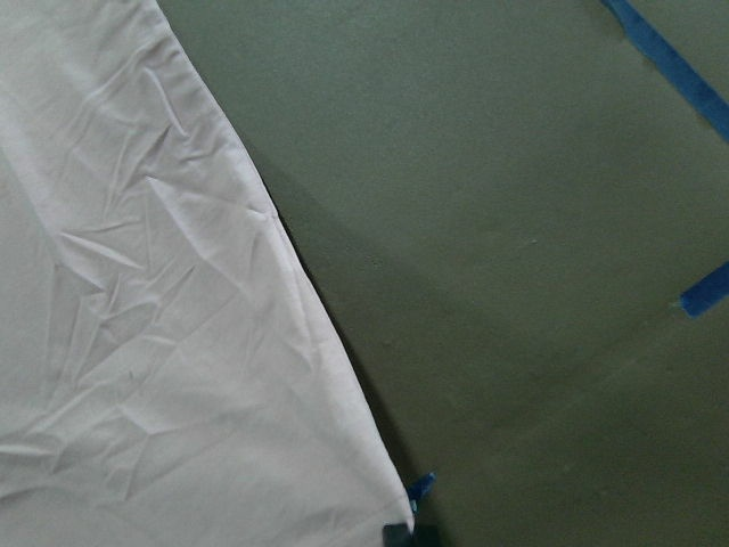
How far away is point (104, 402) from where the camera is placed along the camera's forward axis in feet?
0.852

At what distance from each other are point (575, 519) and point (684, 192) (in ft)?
0.450

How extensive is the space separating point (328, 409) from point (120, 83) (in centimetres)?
20.2

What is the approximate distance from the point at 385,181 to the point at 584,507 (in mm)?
158

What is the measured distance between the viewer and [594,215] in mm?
218

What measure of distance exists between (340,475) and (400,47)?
19.4 centimetres

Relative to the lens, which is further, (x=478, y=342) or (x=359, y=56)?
(x=359, y=56)

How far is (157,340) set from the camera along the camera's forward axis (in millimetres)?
257

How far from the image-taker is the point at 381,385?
23.1cm

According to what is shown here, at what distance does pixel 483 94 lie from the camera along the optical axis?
0.766ft

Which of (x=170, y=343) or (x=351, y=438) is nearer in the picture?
(x=351, y=438)

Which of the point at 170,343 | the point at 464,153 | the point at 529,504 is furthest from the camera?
the point at 170,343

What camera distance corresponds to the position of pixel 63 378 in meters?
0.266

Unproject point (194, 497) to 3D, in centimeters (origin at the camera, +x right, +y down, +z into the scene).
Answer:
(-8.0, 10.5, 24.4)

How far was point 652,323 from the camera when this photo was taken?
20.8cm

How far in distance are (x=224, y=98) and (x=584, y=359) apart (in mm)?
206

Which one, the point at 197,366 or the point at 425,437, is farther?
the point at 197,366

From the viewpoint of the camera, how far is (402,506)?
0.207 m

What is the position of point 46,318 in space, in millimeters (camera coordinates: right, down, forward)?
(-166, 24, 273)

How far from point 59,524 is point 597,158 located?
0.304m

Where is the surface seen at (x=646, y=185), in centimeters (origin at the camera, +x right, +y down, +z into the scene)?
(11.4, -3.5, 21.4)

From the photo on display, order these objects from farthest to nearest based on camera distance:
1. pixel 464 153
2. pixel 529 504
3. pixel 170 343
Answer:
pixel 170 343
pixel 464 153
pixel 529 504

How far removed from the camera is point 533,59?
230 millimetres
